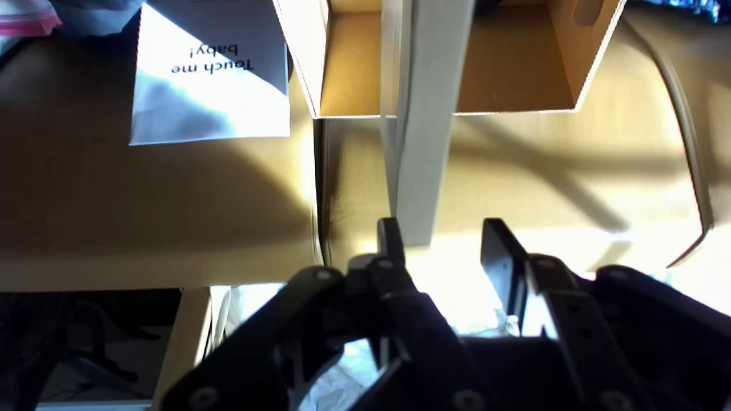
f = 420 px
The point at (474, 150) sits 25 in from the camera.
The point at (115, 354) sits 55 in from the camera.
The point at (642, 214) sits 25 in from the camera.
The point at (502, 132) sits 26 in from the camera.
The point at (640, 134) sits 26 in from the camera.
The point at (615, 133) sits 26 in from the camera.
